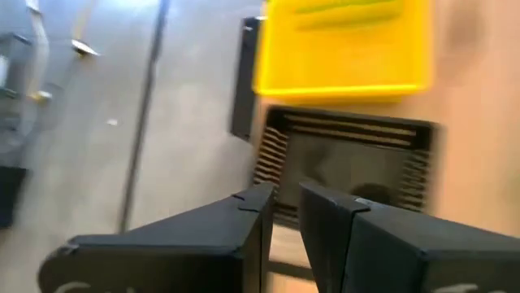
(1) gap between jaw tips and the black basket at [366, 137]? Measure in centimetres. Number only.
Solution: 18.8
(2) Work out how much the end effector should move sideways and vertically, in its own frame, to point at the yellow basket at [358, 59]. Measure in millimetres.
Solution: right 100, up 48
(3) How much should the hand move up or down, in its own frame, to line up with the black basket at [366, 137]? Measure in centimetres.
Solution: down 2.6
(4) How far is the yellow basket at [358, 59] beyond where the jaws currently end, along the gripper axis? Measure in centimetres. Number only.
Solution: 21.9
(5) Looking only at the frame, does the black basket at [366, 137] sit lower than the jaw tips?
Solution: no
